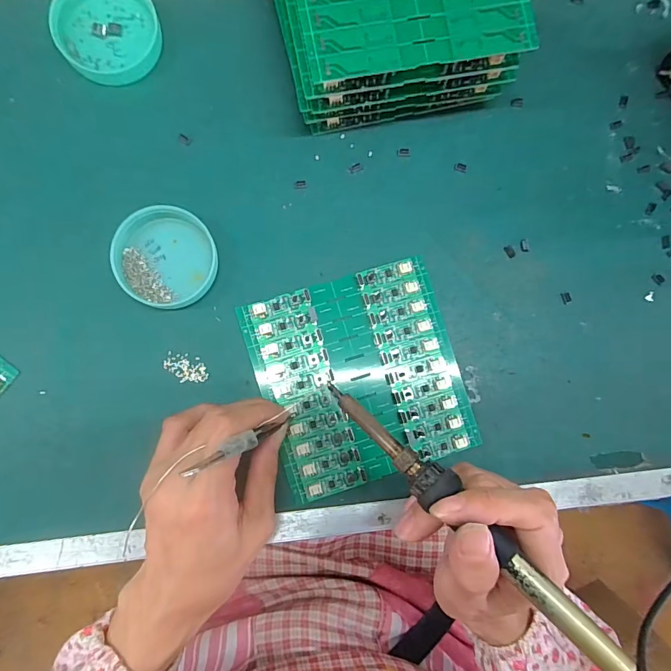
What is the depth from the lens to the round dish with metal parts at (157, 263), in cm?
27.3
